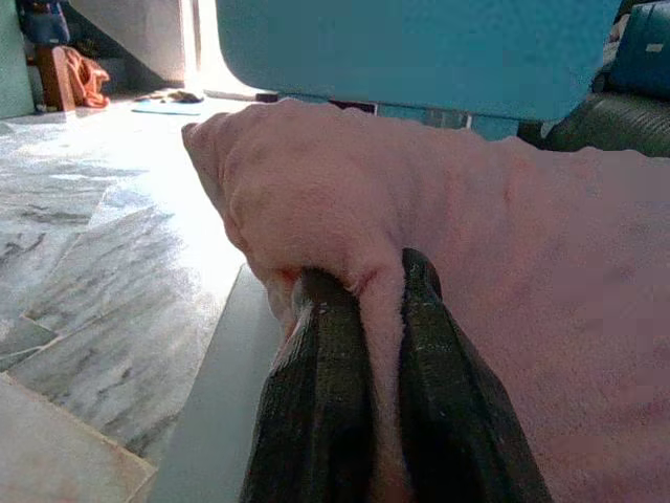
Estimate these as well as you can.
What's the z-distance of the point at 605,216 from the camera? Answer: Roughly 0.146 metres.
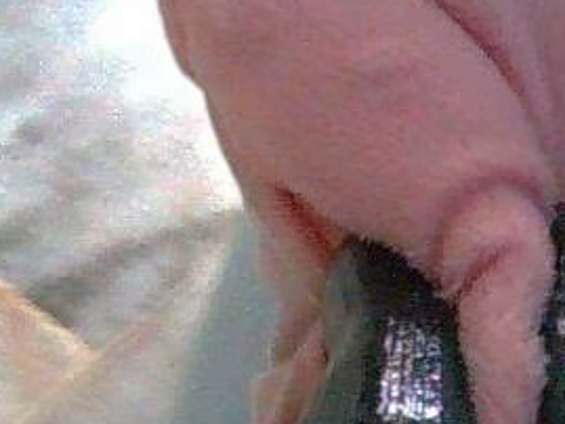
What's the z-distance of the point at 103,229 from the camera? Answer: Roughly 0.583 metres.
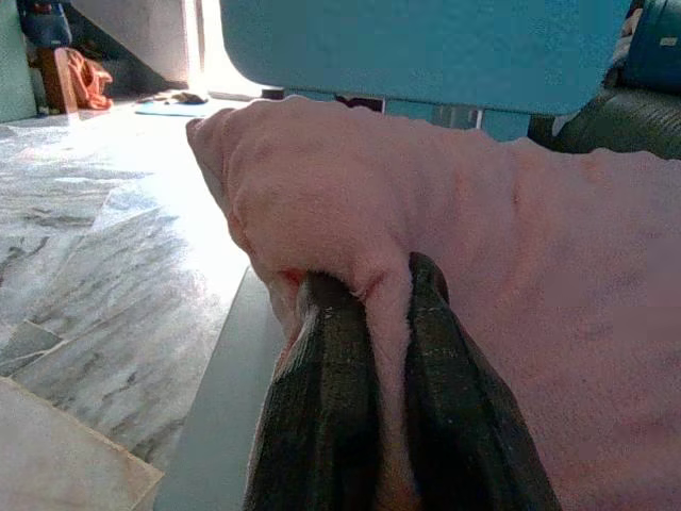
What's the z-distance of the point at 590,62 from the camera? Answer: Roughly 0.400 metres.
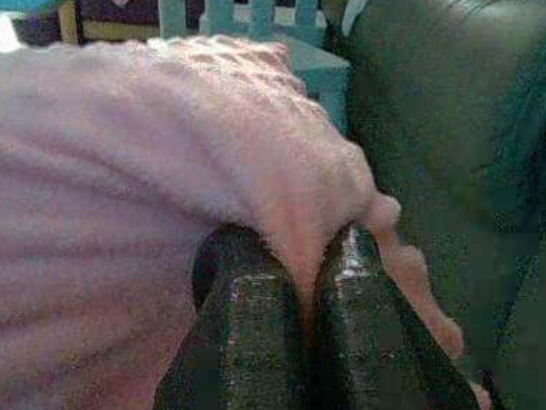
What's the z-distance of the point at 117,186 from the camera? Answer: Roughly 0.104 metres.
